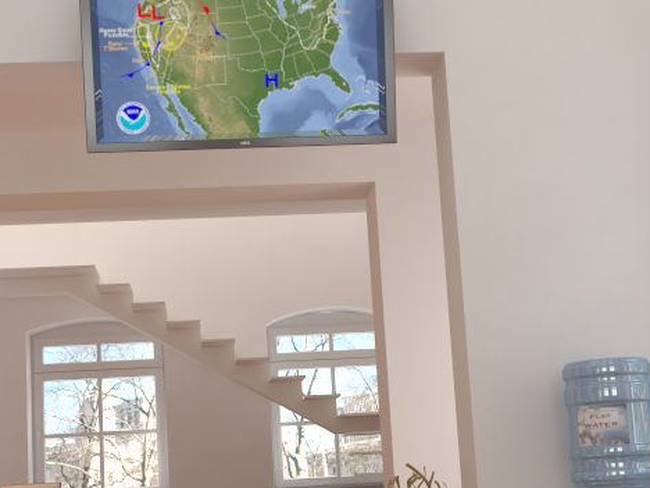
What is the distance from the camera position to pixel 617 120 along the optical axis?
19.0ft

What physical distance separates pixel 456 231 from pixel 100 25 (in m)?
1.84

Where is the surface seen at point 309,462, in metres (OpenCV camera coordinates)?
(-0.18, 2.45, 13.74)

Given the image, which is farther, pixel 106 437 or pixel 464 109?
pixel 106 437

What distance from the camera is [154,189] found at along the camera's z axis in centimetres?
804

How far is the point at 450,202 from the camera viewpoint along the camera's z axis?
18.9ft

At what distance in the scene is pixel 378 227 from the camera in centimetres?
811

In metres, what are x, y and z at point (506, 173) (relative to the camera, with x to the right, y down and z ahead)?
(0.83, -0.32, 5.69)

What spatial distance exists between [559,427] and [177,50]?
238cm

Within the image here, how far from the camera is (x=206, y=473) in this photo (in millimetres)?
11557

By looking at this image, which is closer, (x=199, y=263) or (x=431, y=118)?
(x=431, y=118)

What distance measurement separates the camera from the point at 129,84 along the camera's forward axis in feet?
17.9

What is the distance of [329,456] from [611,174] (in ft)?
28.2

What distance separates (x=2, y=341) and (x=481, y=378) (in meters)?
7.21

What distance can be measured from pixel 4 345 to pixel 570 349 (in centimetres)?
736

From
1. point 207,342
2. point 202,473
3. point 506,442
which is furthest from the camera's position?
point 202,473

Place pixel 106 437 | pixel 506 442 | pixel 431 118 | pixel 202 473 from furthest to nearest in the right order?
pixel 106 437 → pixel 202 473 → pixel 431 118 → pixel 506 442

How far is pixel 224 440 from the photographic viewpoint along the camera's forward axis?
11633mm

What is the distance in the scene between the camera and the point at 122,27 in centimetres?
545

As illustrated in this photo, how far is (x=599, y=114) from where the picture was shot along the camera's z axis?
5.79 meters

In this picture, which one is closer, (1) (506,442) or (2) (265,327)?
(1) (506,442)

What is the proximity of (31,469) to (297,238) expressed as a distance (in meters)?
3.38

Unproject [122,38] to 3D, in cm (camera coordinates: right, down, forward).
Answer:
(-89, -90, 545)
